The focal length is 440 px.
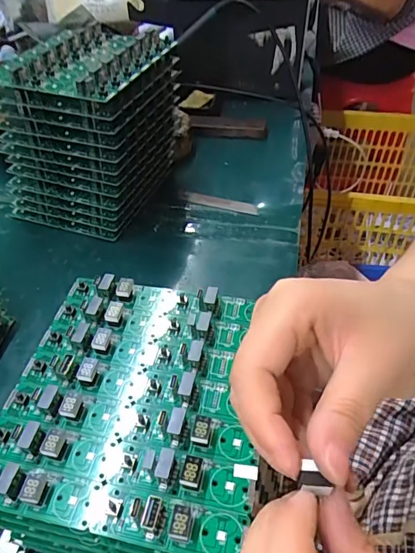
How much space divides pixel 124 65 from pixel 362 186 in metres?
1.290

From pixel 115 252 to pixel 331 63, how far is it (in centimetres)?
110.8

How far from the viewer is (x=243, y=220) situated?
1.606 feet

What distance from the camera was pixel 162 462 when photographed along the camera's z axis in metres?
0.199

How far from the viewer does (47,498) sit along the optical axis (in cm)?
19.8

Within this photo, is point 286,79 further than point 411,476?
Yes

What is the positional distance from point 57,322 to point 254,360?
15.4 cm

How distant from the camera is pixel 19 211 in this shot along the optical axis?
49.1cm

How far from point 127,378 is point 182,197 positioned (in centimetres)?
31.7

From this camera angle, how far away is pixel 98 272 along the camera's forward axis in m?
0.439

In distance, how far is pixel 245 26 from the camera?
605mm

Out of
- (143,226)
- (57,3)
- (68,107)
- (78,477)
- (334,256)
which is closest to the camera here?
(78,477)

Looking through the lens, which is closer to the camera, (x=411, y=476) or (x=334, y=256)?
(x=411, y=476)

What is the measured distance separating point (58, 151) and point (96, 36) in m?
0.137

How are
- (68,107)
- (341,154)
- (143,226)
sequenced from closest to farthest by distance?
1. (68,107)
2. (143,226)
3. (341,154)

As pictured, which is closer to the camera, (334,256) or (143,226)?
(143,226)

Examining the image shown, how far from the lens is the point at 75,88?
0.372 m

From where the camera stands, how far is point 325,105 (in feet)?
4.614

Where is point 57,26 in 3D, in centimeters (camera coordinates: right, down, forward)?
(-21.6, -35.8, 65.0)

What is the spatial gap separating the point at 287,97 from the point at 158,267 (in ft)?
1.226

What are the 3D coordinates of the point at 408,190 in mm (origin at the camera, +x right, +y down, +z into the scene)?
(649, -276, 1487)

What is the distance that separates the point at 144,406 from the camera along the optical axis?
230 mm

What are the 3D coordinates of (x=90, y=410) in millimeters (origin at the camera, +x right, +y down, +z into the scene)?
(-62, 71, 230)
